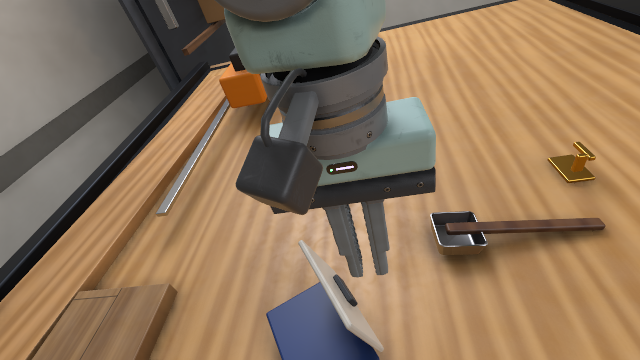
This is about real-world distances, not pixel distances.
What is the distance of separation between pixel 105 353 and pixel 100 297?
0.457 feet

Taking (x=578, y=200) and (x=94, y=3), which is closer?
(x=578, y=200)

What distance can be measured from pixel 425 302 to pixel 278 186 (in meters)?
0.477

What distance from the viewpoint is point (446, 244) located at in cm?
55.9

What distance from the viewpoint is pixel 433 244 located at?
0.576 meters

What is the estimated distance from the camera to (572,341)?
1.356 ft

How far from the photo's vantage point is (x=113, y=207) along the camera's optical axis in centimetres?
86.5

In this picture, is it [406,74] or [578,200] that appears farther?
[406,74]

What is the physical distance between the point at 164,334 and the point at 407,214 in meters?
0.527

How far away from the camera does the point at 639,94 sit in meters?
0.764

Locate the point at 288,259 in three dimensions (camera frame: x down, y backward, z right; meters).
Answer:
(0.164, -0.627, -0.065)

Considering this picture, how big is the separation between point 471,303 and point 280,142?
19.42 inches

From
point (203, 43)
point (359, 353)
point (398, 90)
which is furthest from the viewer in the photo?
point (203, 43)

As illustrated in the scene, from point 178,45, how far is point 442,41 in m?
1.490

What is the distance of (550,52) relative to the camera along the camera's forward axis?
103.1 centimetres

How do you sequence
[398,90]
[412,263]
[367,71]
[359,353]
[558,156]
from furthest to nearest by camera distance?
[398,90], [558,156], [412,263], [359,353], [367,71]

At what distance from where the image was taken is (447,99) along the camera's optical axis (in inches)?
37.60

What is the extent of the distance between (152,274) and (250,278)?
24.7 cm

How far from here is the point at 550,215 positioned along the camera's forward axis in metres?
0.565

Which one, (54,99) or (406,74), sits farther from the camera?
(54,99)

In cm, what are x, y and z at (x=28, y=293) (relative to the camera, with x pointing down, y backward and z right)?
(25.4, -67.9, -65.3)

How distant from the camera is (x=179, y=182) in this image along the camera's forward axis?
0.822 meters

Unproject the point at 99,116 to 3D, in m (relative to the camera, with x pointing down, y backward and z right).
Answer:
(-0.347, -1.659, -1.206)
